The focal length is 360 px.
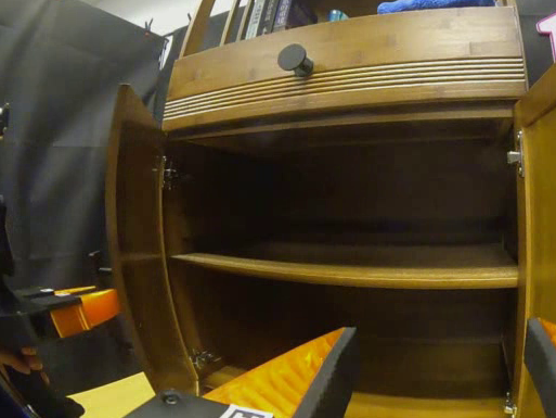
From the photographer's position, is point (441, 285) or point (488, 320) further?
point (488, 320)

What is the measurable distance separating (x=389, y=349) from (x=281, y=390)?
30.87 inches

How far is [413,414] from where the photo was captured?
485mm

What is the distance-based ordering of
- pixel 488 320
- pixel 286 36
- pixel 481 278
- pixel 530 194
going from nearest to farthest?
pixel 530 194 → pixel 481 278 → pixel 286 36 → pixel 488 320

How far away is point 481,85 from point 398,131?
6.69 inches

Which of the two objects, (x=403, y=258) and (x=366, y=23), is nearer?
(x=366, y=23)

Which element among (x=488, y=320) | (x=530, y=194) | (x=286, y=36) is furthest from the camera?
(x=488, y=320)

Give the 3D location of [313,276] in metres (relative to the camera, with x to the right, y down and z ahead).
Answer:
(0.043, 0.100, 0.455)

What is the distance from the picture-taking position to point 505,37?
0.995 feet

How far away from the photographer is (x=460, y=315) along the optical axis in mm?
723

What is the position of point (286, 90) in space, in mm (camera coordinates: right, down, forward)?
(3, -180, 457)

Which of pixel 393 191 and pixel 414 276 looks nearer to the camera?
pixel 414 276

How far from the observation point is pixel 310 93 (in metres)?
0.437

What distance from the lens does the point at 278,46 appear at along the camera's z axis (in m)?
0.476

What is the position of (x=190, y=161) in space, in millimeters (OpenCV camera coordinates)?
(-174, -95, 651)

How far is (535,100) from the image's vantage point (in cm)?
23.1

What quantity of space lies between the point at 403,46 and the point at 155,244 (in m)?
0.512

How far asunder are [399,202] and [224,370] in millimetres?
577

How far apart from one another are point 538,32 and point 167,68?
1.500 metres

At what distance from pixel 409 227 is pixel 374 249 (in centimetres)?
17.3

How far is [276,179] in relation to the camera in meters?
0.925

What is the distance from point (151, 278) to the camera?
555 millimetres

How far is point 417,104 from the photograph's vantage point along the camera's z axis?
0.367 m
